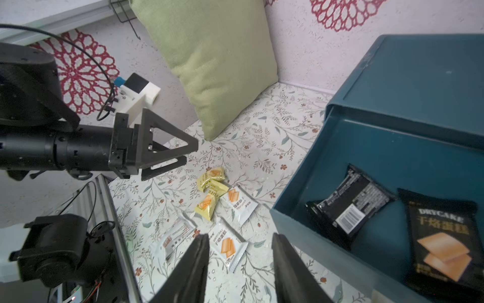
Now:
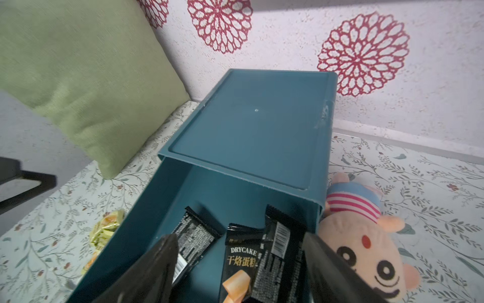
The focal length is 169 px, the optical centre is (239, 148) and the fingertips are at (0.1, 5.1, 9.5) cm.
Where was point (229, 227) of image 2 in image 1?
[400, 192]
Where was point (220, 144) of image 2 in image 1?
[407, 99]
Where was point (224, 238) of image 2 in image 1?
[399, 201]
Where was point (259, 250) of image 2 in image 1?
[468, 219]
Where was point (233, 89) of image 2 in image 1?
[395, 53]
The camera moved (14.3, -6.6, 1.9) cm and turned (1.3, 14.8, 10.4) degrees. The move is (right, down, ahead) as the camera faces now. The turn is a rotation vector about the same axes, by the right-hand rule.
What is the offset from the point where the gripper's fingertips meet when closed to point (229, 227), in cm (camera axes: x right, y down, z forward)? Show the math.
Same point in image 1: (400, 192)
Lens distortion: small
Corrected for the turn = (400, 192) rotated by (-1.3, -14.8, -10.4) degrees = (337, 167)
Disparity in x = 337 − 229 = 108 px
Pixels from centre = 337 − 239 = 98 px
Depth = (focal length × move right − pixels from centre × move ahead) / disparity = (169 × 14.3 − 98 × 1.9) / 108 = (2416.7 − 186.2) / 108 = 2230.5 / 108 = 20.7 cm
Right of the camera ≈ -1.2 cm
Down from the camera ≈ 8.9 cm
From the fingertips = (right, down, depth) − fingertips = (-1.2, 8.9, 20.7) − (0.1, 5.1, 9.5) = (-1.3, 3.8, 11.2) cm
Between the fingers? no
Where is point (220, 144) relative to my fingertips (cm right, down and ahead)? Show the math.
Same point in image 1: (407, 99)
Lens distortion: small
Corrected for the turn = (407, 99) rotated by (-1.3, -14.8, -10.4) degrees = (328, 91)
Disparity in x = 328 − 220 = 108 px
Pixels from centre = 328 − 239 = 89 px
Depth = (focal length × move right − pixels from centre × move ahead) / disparity = (169 × 14.3 − 89 × 1.9) / 108 = (2416.7 − 169.1) / 108 = 2247.6 / 108 = 20.8 cm
Right of the camera = (x − centre x) × depth / focal length = (220 − 239) × 20.8 / 169 = -2.3 cm
Down from the camera = (y − centre y) × depth / focal length = (144 − 148) × 20.8 / 169 = -0.5 cm
From the fingertips = (right, down, depth) − fingertips = (-2.3, -0.5, 20.8) − (0.1, 5.1, 9.5) = (-2.4, -5.6, 11.3) cm
Between the fingers? no
